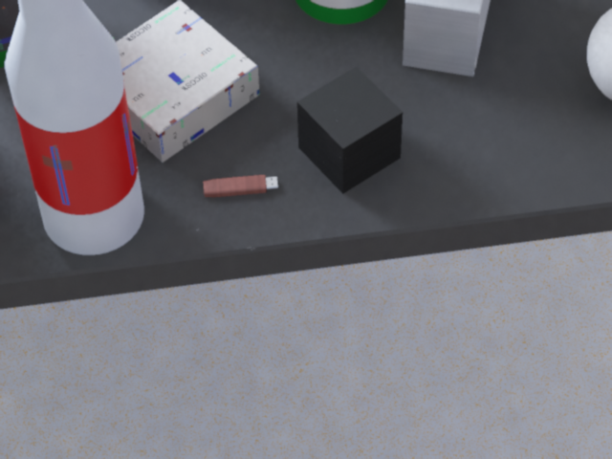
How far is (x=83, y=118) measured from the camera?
0.889 meters

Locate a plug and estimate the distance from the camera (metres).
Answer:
[239,185], 1.009 metres

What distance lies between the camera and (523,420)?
1.823 metres

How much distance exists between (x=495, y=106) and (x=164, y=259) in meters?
0.228

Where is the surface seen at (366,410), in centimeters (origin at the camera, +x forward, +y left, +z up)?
(183.3, -6.6, -19.6)

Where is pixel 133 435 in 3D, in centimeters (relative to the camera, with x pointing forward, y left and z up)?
(182.0, 18.5, -22.1)

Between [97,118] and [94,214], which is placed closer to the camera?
[97,118]

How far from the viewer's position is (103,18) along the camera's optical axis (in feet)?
3.592

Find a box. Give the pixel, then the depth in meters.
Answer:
[182, 79], 1.027 meters

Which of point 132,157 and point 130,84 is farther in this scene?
point 130,84

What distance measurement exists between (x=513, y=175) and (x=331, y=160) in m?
0.112

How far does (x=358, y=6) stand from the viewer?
107.7 centimetres

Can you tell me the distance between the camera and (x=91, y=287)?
99.6cm

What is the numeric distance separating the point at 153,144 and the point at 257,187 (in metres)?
0.069

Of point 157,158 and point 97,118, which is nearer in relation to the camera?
point 97,118

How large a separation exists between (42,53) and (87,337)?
106.0 cm

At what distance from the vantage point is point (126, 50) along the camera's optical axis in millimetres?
1041

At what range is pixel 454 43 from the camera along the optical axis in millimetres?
1040

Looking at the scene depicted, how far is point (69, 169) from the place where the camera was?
0.921 metres
